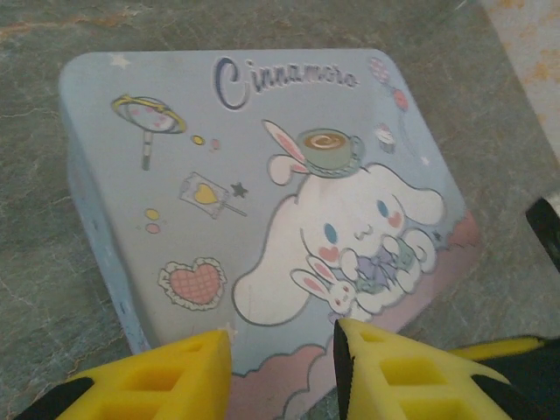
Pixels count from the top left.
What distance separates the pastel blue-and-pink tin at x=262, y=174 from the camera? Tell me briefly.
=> Around 12.5 centimeters.
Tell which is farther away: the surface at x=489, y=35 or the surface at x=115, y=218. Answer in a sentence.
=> The surface at x=489, y=35 is further away.
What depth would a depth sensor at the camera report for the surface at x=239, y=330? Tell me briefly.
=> About 10.3 centimeters from the camera.
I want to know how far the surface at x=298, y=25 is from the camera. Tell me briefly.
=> Roughly 28.9 centimeters from the viewpoint.
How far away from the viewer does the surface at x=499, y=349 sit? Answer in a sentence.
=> It's about 13.3 centimeters away.
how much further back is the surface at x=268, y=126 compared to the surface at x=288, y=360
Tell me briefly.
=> Around 2.6 centimeters, I think.
